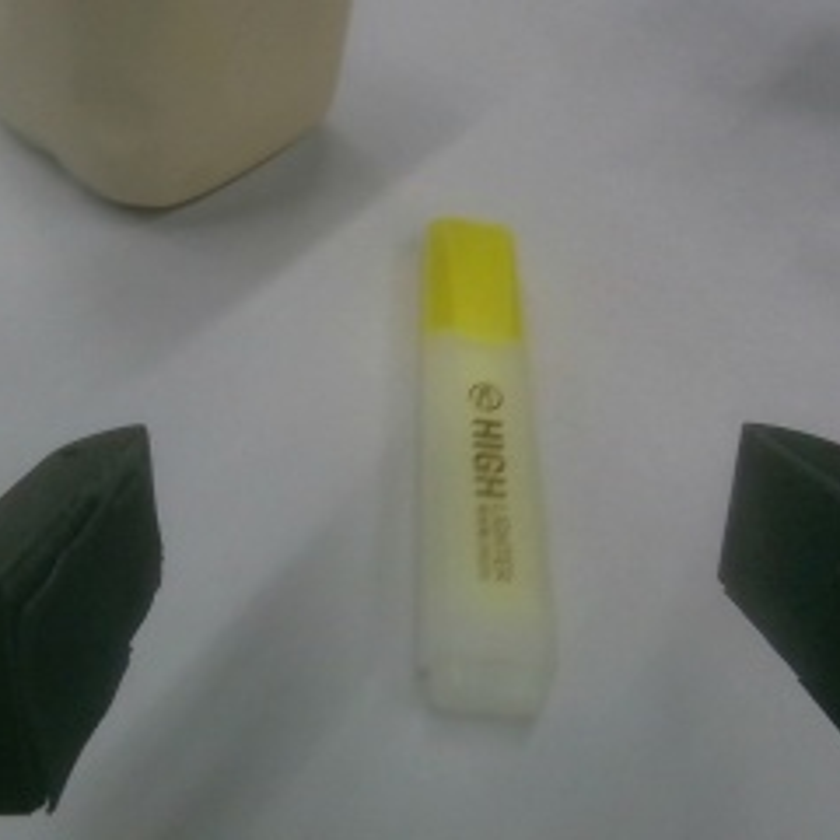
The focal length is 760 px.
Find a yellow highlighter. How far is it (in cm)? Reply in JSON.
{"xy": [484, 565], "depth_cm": 14.2}
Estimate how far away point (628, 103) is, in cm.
26.3
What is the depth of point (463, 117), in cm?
24.2
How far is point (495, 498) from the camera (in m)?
0.150
